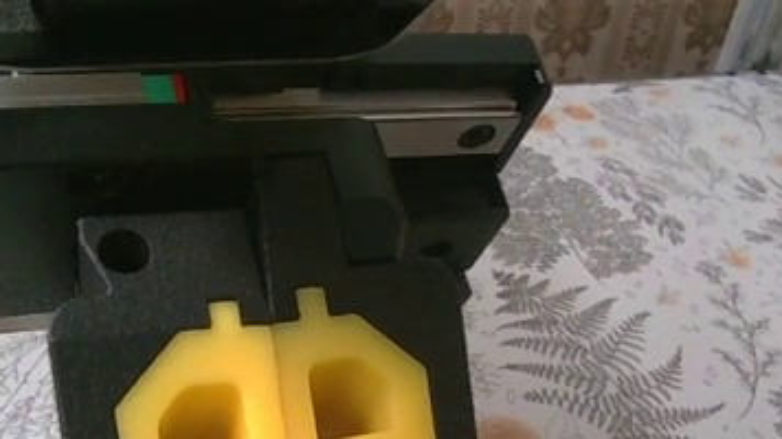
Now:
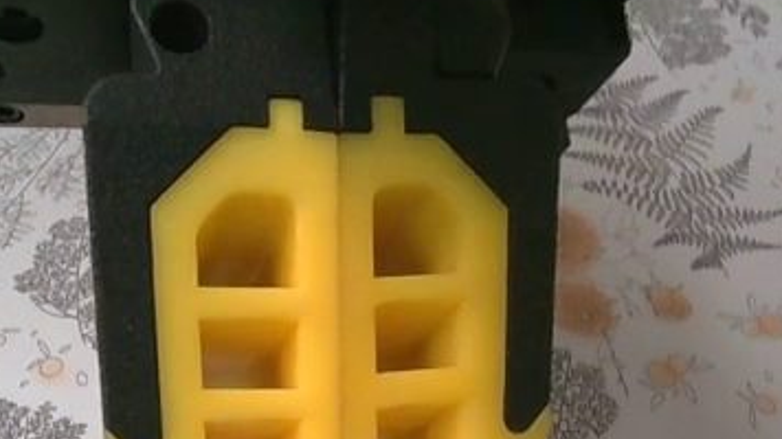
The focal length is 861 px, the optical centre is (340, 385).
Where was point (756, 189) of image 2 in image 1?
[690, 388]
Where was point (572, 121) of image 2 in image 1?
[510, 333]
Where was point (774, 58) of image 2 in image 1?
[693, 262]
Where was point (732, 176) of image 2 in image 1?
[666, 377]
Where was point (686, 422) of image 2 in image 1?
out of view
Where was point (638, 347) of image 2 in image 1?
out of view
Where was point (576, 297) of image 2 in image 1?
out of view
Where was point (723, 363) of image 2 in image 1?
out of view
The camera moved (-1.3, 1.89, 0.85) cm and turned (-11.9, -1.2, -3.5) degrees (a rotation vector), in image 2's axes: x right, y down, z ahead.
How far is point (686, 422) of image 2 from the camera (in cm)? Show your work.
In image 1: out of view, so can't triangulate
Depth by eye ≈ 33.6 cm
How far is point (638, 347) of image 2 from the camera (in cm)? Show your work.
In image 1: out of view, so can't triangulate
Depth by eye ≈ 35.5 cm
